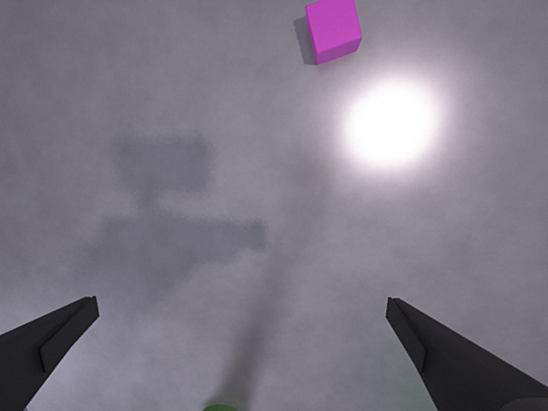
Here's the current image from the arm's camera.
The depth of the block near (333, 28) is 0.272m.
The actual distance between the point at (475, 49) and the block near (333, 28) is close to 0.155m.
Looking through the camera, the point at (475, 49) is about 0.296m away.
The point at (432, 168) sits 0.328m from the camera.
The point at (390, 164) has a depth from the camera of 0.334m.
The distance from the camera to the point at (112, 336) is 0.460m.
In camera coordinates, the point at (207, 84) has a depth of 0.346m.
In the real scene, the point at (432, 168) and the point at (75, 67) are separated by 0.463m, point to point.
